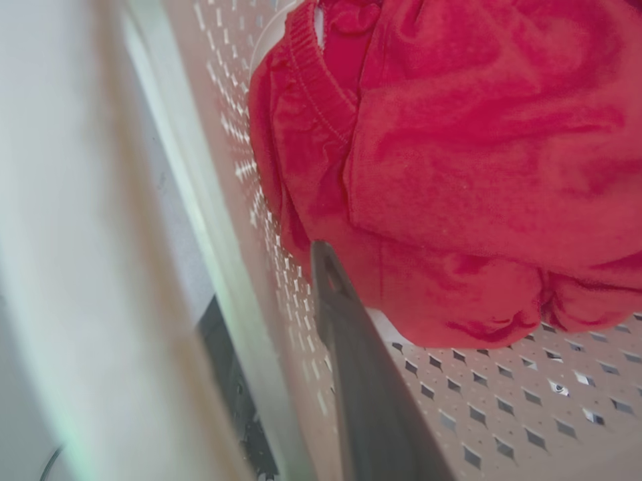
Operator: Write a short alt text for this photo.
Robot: Red clothing in a pale perforated basket, seen from a gripper camera.
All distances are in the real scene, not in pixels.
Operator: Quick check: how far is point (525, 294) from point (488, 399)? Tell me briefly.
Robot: Straight line: 5.1 cm.
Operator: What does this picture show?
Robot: A crumpled red garment lies in a pale plastic basket with small holes in it, with a dark gripper finger reaching in beside it.
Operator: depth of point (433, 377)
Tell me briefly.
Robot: Around 16.9 cm.
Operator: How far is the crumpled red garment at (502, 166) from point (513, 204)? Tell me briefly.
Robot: Around 1.6 cm.
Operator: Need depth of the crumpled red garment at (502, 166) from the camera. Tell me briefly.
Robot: Around 13.8 cm.
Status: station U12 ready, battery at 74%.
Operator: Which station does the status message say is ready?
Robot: Station U12.
